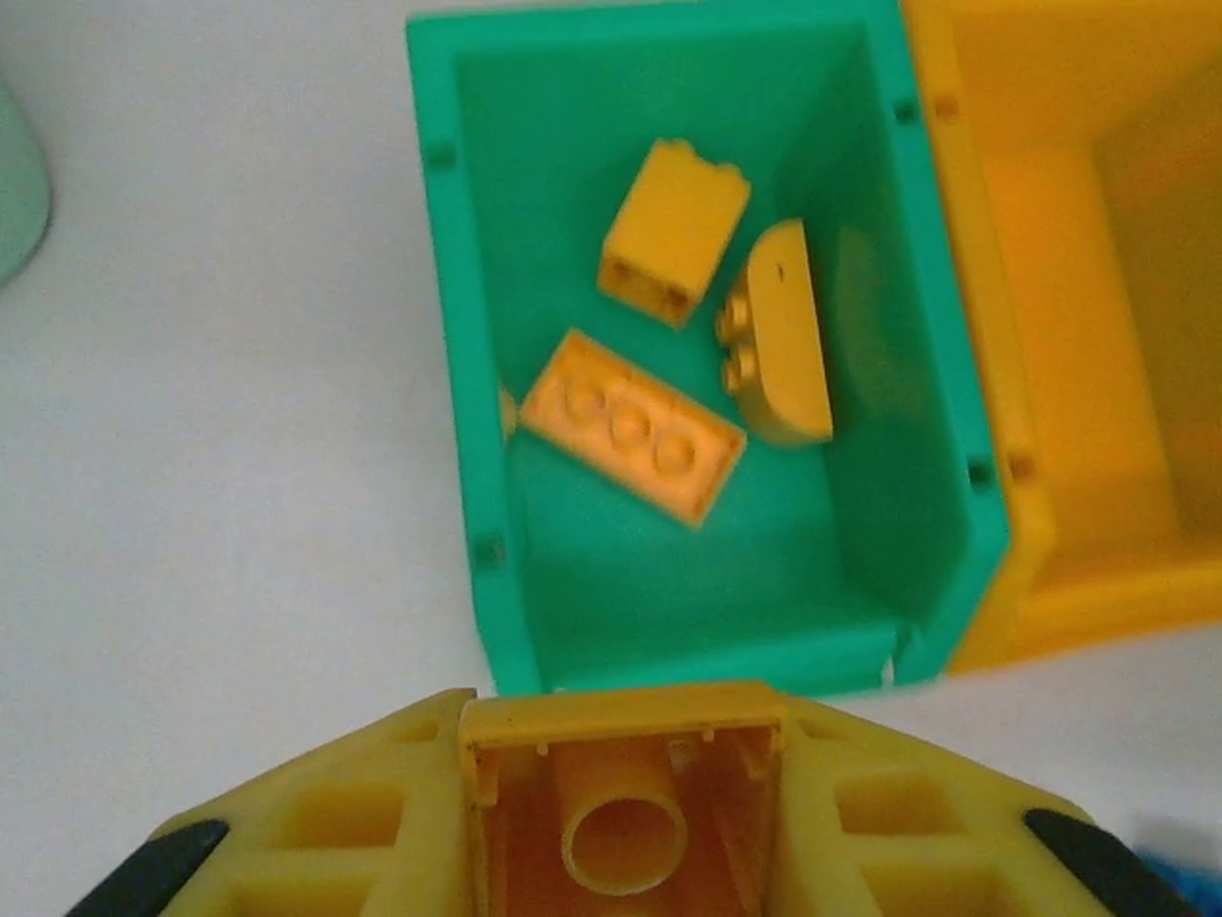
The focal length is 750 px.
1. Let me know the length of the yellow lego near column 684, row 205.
About 47 mm.
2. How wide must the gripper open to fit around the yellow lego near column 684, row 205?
About 31 mm.
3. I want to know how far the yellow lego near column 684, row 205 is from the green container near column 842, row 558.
About 119 mm.
